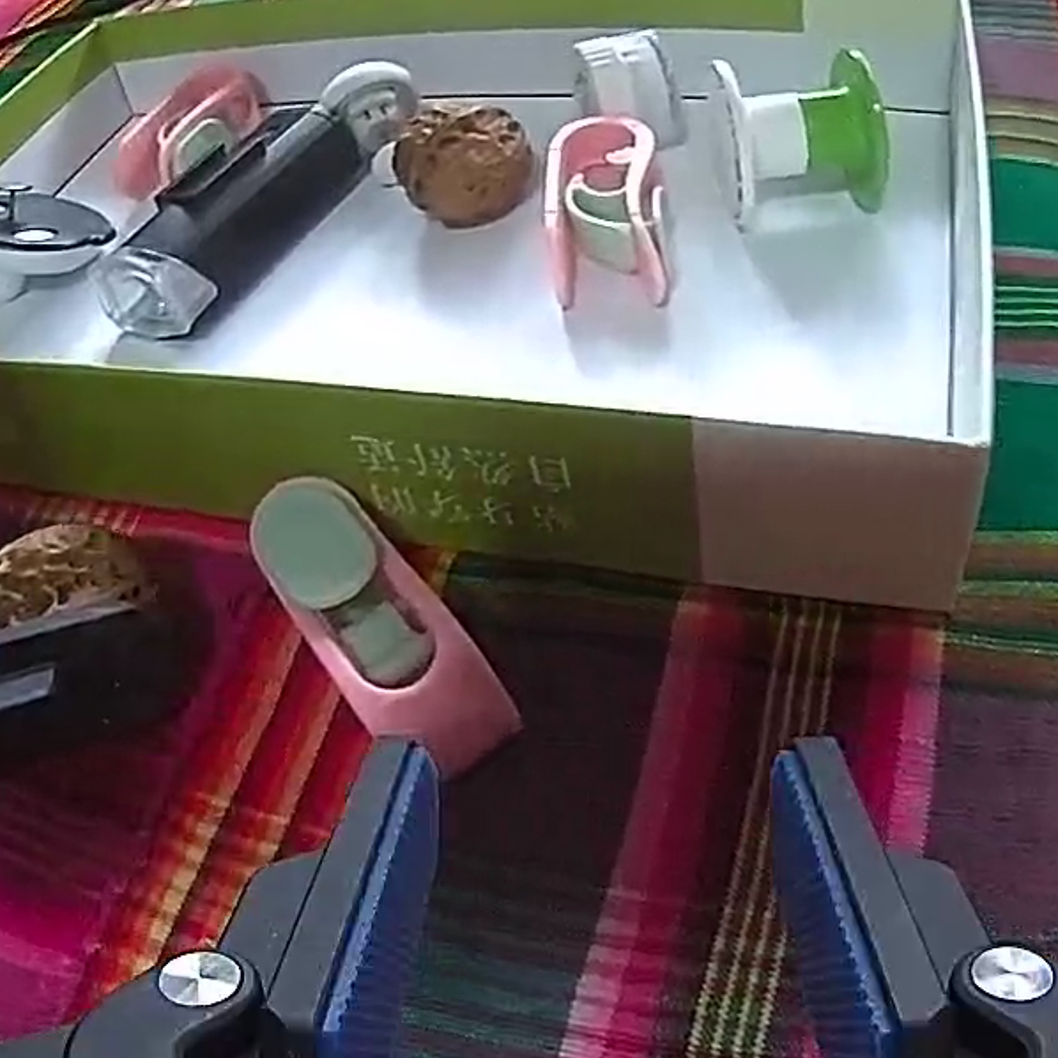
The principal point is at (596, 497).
position of the walnut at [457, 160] wrt camera, x forward, y left, z up, units metres?
Answer: (0.216, 0.028, 0.070)
pos of the pink clip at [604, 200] relative to cam, x forward, y left, z up, in metres
Answer: (0.210, -0.003, 0.059)
